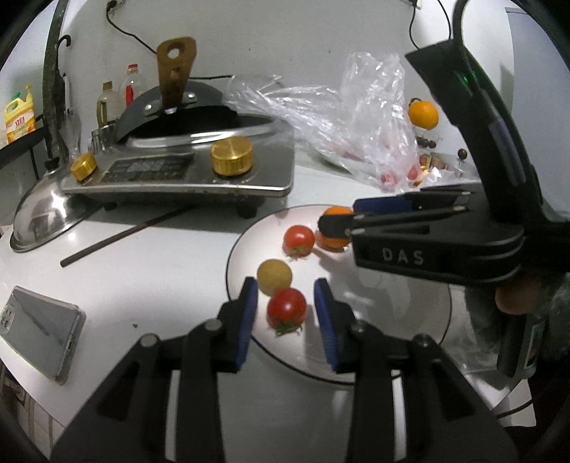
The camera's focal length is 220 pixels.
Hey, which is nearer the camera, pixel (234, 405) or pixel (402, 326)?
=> pixel (234, 405)
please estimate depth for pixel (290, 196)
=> 31.0 centimetres
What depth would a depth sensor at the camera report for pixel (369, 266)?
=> 9.8 centimetres
